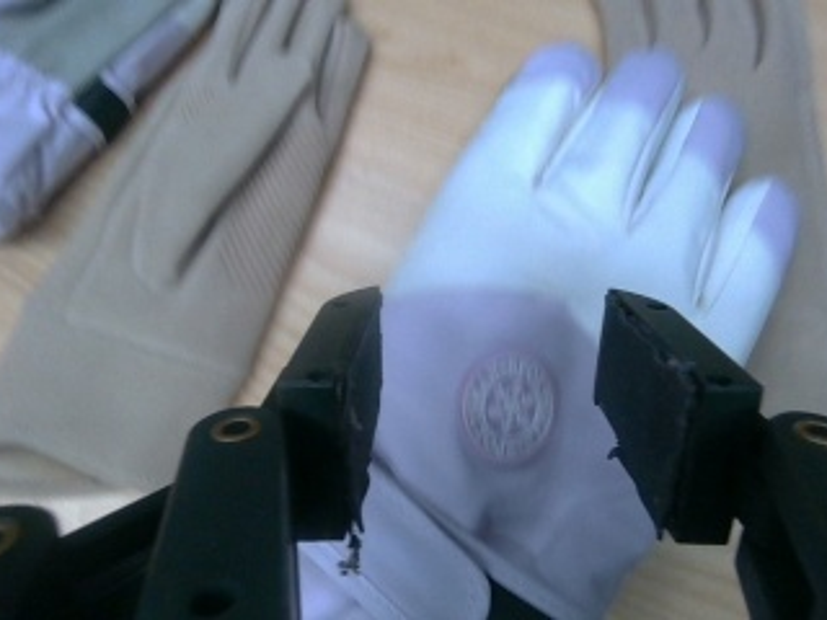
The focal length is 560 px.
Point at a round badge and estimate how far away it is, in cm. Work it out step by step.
Location: (507, 386)
Edges: (509, 352), (509, 463)
Size in pixels = 463 − 352 = 111 px
Actual size ≈ 2.9 cm
Distance = focal length × actual size / size in pixels = 560 × 2.9 / 111 = 14.6 cm
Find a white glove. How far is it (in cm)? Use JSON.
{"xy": [580, 213], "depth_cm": 16.0}
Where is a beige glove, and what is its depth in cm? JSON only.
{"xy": [127, 360], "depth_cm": 20.0}
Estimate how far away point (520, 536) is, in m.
0.14
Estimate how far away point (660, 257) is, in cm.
15.7
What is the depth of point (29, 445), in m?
0.19
